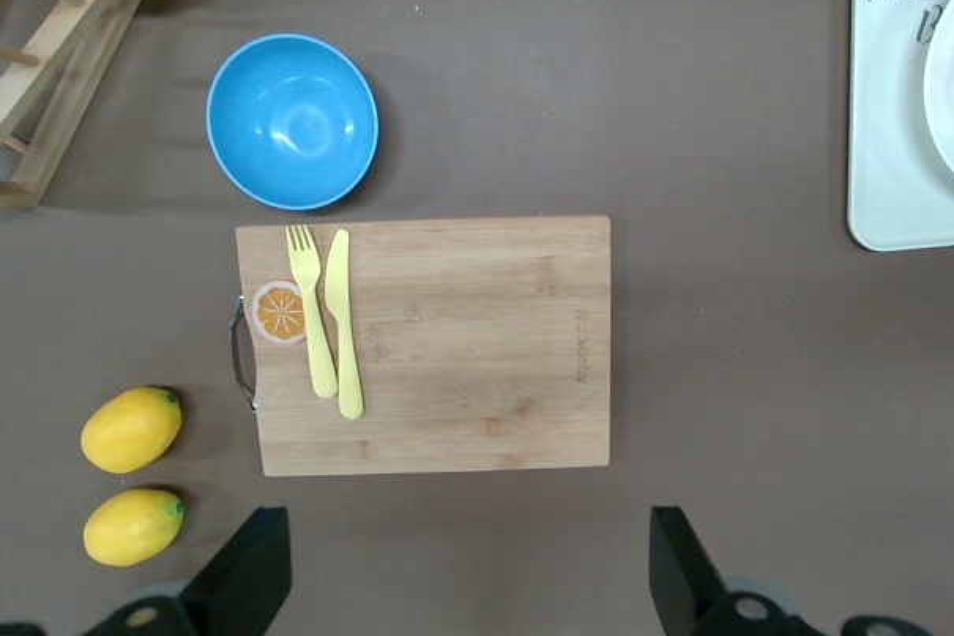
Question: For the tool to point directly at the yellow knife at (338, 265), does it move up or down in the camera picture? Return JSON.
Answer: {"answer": "up"}

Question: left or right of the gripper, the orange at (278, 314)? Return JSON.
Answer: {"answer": "left"}

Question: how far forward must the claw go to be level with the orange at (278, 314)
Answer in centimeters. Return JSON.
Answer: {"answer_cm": 38.3}

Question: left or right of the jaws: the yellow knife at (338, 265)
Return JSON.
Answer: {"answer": "left"}

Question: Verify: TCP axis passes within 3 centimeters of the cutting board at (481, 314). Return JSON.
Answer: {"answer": true}

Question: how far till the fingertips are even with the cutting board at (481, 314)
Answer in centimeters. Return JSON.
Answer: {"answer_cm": 38.9}

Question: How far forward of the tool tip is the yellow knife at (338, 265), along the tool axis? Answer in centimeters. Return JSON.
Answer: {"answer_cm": 37.9}

